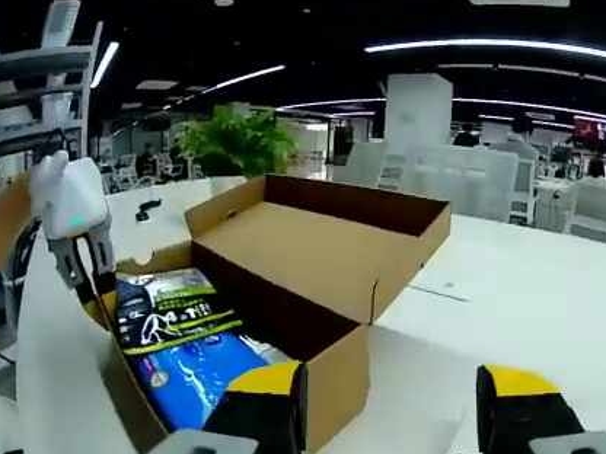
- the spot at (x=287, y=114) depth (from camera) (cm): 520.8
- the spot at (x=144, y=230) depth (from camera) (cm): 80.4
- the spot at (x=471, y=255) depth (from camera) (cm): 57.4
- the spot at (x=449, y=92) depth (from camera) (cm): 458.2
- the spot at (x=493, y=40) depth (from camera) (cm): 257.4
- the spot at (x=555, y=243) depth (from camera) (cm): 62.4
